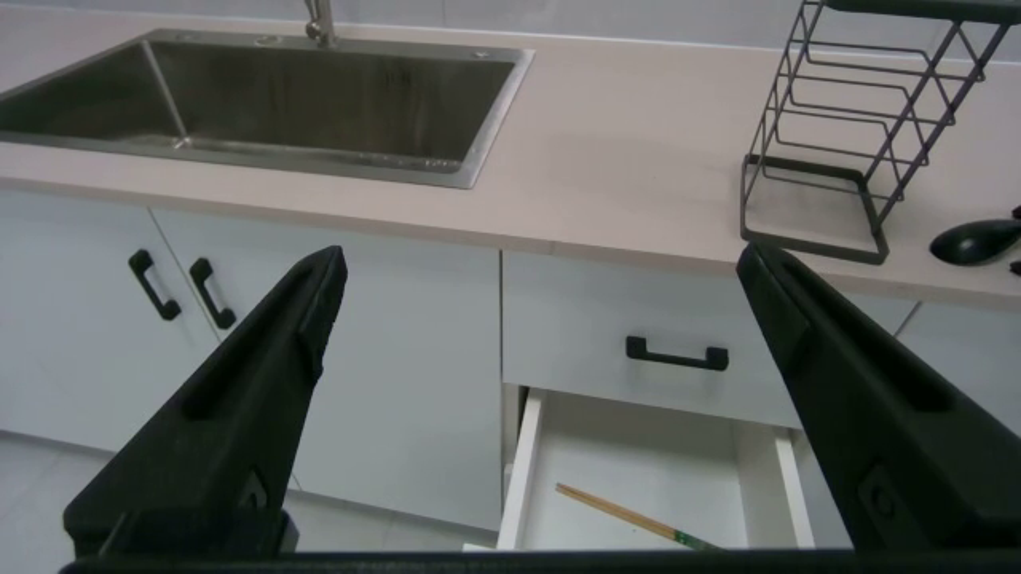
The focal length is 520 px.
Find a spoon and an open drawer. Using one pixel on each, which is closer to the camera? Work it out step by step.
Spoon: at (977, 239), depth ≈ 43.6 cm
Open drawer: at (646, 480), depth ≈ 72.5 cm
Depths: 43.6 < 72.5
Closer: spoon
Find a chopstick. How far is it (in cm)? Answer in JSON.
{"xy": [632, 515], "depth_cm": 69.2}
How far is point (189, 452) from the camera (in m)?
0.07
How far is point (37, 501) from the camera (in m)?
1.04
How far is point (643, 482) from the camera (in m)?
0.72
